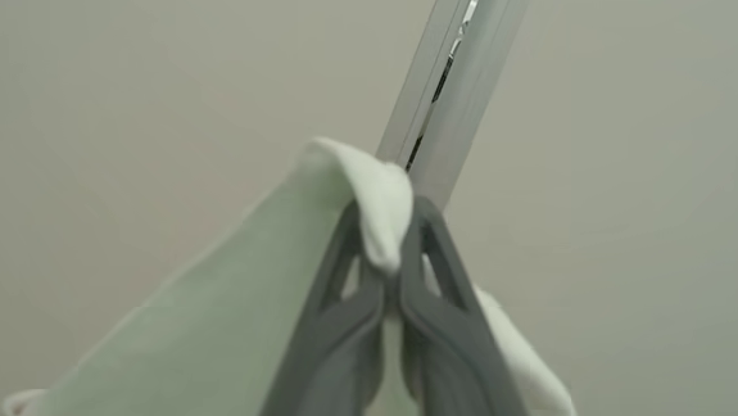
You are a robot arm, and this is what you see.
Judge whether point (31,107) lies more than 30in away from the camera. no
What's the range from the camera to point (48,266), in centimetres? 42.9cm
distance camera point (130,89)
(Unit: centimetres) 41.6cm
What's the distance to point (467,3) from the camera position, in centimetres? 47.5cm
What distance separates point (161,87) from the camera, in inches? 16.6in
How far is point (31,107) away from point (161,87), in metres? 0.078m
